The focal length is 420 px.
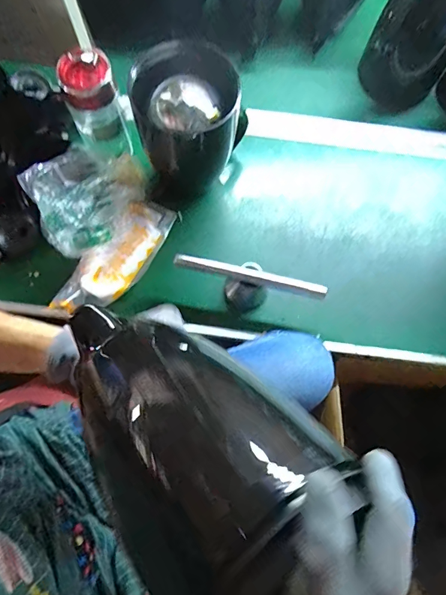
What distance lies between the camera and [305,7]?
0.688 metres

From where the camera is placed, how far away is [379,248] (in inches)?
25.13

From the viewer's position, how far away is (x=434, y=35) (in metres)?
0.613

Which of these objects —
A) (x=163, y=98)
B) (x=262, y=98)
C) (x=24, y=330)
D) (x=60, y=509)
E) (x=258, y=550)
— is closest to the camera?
(x=258, y=550)

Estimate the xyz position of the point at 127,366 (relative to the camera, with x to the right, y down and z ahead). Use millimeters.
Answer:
(-74, 53, 324)

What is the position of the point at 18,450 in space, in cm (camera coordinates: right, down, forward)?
(-21.6, 16.1, 44.5)

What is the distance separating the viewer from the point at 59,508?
1.432 feet

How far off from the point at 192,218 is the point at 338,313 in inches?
10.25

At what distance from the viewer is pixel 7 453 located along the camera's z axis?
1.431 feet

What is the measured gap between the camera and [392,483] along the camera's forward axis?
202mm

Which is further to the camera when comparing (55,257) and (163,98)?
(55,257)

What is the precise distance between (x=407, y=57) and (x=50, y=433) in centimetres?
72.5

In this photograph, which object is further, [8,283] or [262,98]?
[262,98]

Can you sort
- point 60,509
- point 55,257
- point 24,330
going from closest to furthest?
point 24,330 < point 60,509 < point 55,257

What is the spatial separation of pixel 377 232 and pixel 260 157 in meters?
0.218

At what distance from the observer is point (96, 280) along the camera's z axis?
562 mm

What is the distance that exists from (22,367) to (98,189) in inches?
10.88

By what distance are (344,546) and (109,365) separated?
207mm

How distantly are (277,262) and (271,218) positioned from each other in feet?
0.237

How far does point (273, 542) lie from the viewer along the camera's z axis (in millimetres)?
172

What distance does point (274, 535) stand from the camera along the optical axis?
0.171 metres

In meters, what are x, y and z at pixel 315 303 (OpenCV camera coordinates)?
(0.134, 0.009, 0.613)
